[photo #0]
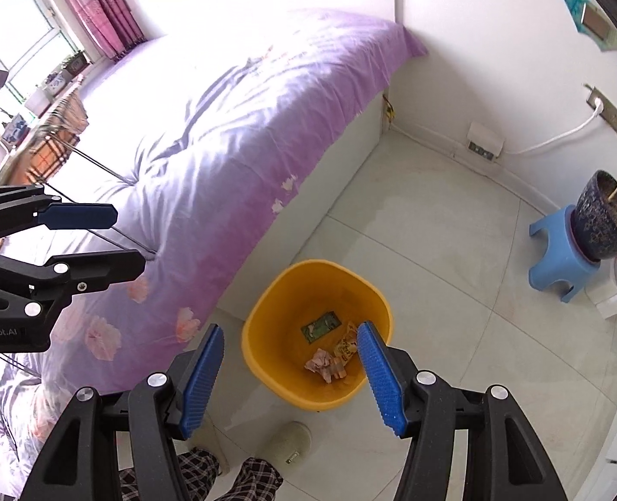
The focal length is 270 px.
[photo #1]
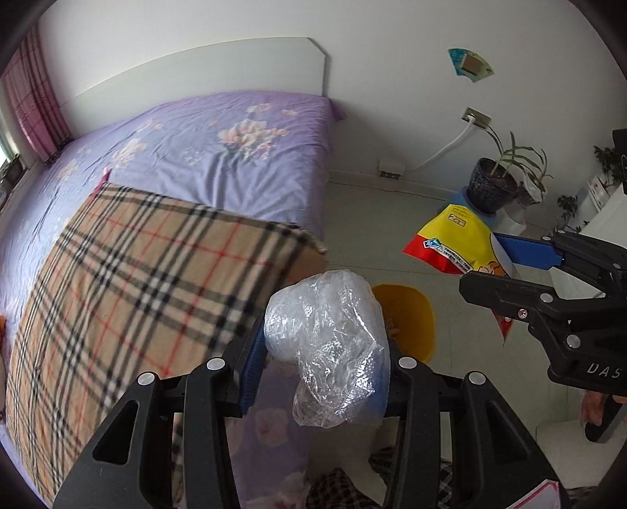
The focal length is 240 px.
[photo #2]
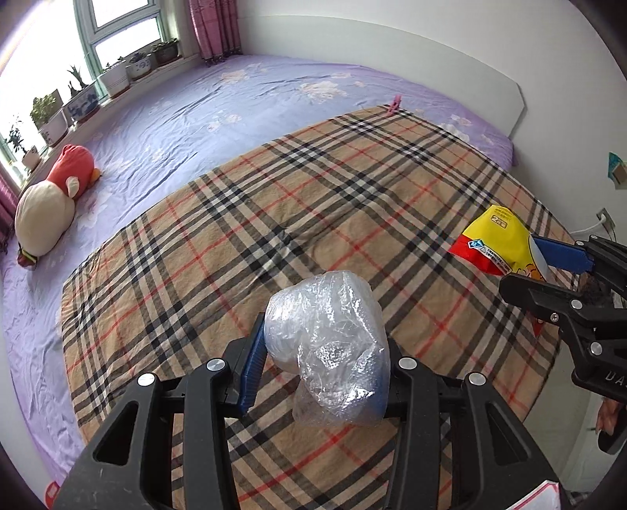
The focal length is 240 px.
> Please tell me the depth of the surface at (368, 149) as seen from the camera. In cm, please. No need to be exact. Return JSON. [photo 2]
{"estimate_cm": 25}
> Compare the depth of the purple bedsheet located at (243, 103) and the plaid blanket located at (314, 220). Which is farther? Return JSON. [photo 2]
{"estimate": "purple bedsheet"}
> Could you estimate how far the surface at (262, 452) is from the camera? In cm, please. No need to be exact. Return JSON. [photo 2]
{"estimate_cm": 11}
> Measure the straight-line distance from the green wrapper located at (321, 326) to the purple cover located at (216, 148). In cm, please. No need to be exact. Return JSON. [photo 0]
{"estimate_cm": 44}
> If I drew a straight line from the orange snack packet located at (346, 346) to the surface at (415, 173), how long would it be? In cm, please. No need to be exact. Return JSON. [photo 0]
{"estimate_cm": 71}
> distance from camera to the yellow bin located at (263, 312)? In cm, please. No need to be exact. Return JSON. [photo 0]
{"estimate_cm": 44}
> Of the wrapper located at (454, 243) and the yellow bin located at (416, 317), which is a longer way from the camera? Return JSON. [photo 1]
{"estimate": "yellow bin"}
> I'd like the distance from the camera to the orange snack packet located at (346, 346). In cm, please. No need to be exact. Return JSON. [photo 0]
{"estimate_cm": 55}
